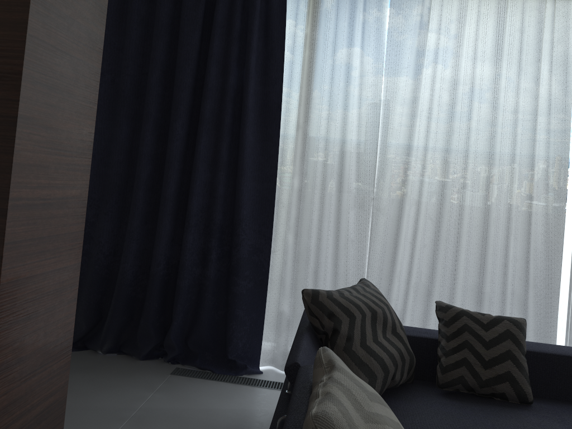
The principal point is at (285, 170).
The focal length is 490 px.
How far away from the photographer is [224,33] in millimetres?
3112

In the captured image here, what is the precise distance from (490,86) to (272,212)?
4.95ft

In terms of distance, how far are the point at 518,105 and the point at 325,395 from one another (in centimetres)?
239

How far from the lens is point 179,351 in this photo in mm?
3050

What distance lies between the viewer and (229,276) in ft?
10.1

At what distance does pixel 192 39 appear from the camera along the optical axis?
3089mm

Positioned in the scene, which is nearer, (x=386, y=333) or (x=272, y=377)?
(x=386, y=333)

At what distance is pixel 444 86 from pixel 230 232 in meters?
1.60

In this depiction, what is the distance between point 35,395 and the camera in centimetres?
170

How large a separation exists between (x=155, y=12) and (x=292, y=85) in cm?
102

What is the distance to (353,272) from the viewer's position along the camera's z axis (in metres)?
3.03

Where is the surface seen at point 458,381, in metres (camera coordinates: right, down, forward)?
(0.74, 0.90, 2.10)

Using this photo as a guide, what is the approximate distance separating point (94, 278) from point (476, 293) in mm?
2337

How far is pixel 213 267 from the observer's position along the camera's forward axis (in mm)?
3050

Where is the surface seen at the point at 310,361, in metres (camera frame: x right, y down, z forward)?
(0.09, 0.66, 1.71)

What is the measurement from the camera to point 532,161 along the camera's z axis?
2.88 metres

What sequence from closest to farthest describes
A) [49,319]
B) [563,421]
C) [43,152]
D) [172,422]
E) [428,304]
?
1. [43,152]
2. [49,319]
3. [563,421]
4. [172,422]
5. [428,304]

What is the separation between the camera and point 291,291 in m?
3.04

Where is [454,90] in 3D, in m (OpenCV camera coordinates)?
(1.01, -0.48, 2.95)

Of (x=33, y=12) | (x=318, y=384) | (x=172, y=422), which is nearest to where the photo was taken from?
(x=318, y=384)

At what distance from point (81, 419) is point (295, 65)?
2.24 metres

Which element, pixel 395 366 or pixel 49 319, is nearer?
pixel 49 319

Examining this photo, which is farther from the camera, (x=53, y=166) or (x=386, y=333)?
(x=386, y=333)
